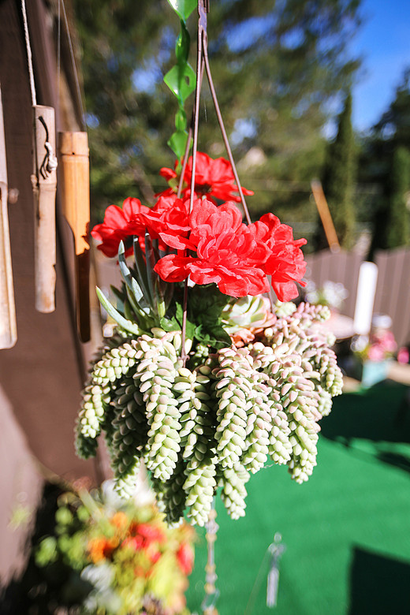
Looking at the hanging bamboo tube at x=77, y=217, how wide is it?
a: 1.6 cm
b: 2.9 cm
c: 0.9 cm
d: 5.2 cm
b
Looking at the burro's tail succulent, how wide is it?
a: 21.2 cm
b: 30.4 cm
b
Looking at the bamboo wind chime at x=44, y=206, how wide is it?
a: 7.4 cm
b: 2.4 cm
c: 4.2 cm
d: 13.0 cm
b
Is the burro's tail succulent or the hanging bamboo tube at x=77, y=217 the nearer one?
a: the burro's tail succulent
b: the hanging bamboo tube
a
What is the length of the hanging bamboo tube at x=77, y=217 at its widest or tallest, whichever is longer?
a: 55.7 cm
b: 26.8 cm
b
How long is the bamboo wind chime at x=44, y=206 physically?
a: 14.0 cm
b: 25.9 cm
b
